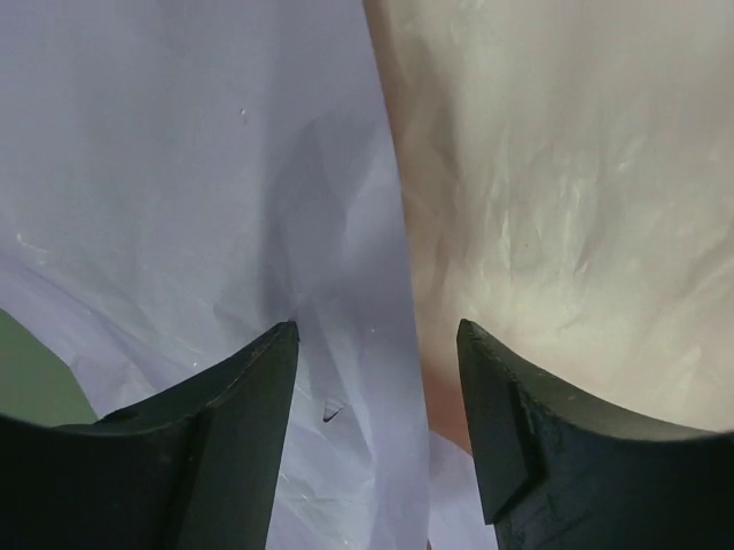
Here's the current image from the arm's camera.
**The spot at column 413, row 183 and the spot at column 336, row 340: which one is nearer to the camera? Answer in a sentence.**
Of the spot at column 413, row 183 and the spot at column 336, row 340, nearest the camera position is the spot at column 413, row 183.

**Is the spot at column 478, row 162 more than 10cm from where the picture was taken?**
Yep

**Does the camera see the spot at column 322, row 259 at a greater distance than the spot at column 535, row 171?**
Yep

